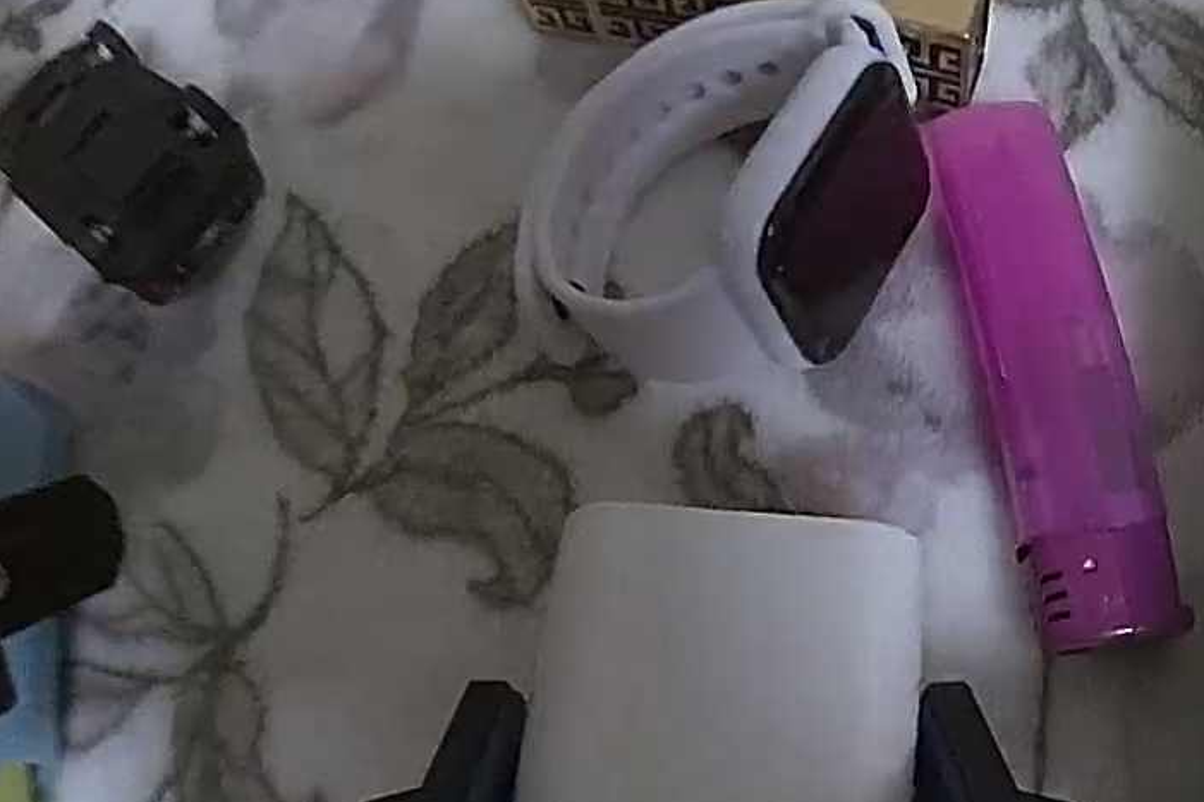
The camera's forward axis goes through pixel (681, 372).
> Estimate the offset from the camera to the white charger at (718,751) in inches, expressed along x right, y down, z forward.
[0.1, 1.2, 4.0]
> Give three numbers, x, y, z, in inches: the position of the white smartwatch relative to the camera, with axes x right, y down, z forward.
[0.6, -1.2, 5.1]
